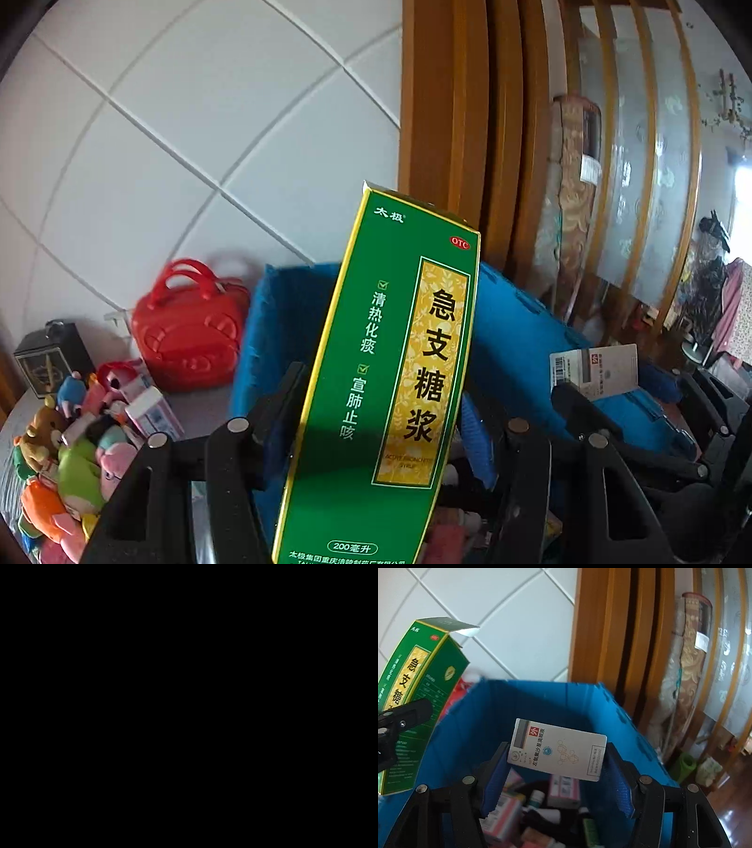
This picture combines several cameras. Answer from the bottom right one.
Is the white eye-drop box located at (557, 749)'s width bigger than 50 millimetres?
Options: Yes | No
No
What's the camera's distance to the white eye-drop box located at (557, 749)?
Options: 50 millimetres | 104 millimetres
104 millimetres
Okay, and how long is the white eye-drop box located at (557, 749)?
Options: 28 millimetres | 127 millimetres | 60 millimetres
60 millimetres
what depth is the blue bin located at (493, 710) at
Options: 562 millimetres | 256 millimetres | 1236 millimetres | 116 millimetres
562 millimetres
